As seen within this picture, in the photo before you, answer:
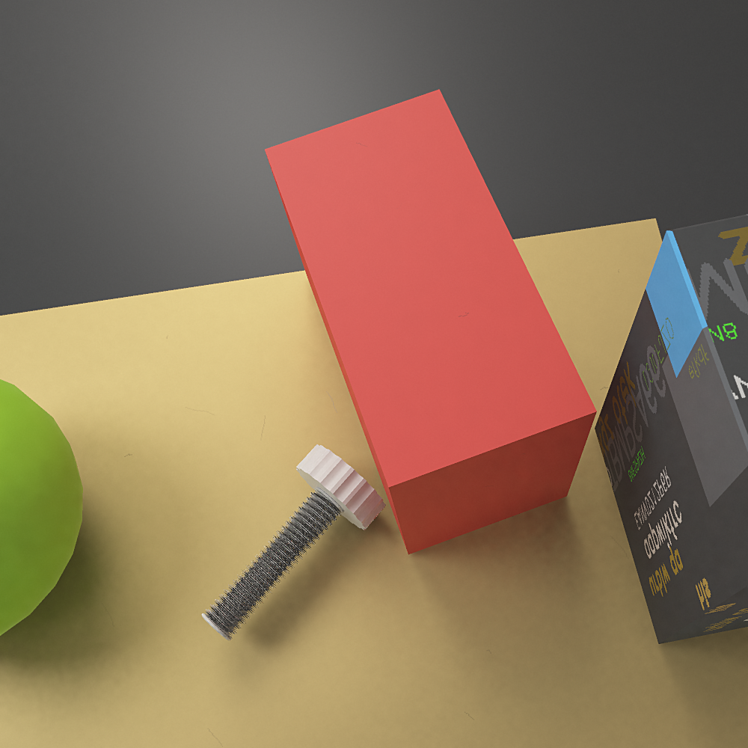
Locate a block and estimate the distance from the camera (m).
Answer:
(433, 321), 0.232 m

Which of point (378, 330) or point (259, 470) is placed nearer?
point (378, 330)

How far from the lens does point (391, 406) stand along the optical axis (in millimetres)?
224

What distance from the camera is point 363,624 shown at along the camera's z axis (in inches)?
10.89

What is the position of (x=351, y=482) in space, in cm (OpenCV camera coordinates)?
(-0.7, 3.2, 26.7)

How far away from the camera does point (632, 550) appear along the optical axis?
10.80 inches

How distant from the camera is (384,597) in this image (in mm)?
279

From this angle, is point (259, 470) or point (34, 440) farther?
point (259, 470)

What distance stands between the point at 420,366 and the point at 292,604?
9.8cm

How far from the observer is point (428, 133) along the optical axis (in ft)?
0.839

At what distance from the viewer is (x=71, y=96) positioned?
0.374 m

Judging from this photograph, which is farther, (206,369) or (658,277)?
(206,369)

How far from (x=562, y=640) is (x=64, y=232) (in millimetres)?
234

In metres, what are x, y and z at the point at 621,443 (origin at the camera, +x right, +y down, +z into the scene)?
(0.071, 0.020, 0.261)

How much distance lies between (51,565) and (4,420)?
0.043 metres

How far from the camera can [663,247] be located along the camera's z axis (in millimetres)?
189

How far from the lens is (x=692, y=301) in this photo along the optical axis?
179 millimetres

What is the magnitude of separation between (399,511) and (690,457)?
0.075 m
